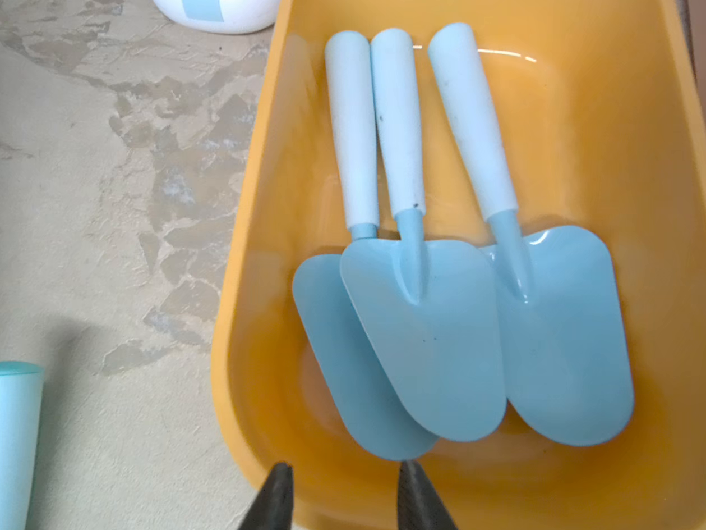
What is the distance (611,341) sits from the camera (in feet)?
0.516

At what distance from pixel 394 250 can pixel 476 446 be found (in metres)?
0.090

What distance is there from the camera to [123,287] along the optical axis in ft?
0.644

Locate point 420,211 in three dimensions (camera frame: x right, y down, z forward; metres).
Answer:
(0.033, -0.024, 0.187)

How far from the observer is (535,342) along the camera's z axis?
0.545 ft

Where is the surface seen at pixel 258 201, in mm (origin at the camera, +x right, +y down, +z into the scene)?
(-35, -22, 139)

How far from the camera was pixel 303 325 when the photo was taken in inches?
7.13

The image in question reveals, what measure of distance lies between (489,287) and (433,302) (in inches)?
1.06

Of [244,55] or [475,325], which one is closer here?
[475,325]

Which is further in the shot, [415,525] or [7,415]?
[7,415]

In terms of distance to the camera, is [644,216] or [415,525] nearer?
[415,525]

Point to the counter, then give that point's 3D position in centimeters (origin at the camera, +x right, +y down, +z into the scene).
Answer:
(74, 207), at (-15.9, -3.0, 21.2)

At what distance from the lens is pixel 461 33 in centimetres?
20.5

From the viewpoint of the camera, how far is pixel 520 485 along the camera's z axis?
154mm

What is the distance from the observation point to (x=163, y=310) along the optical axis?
19.3cm

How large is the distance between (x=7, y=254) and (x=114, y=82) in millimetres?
116

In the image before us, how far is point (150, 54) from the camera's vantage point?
0.250m

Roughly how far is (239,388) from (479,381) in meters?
0.096
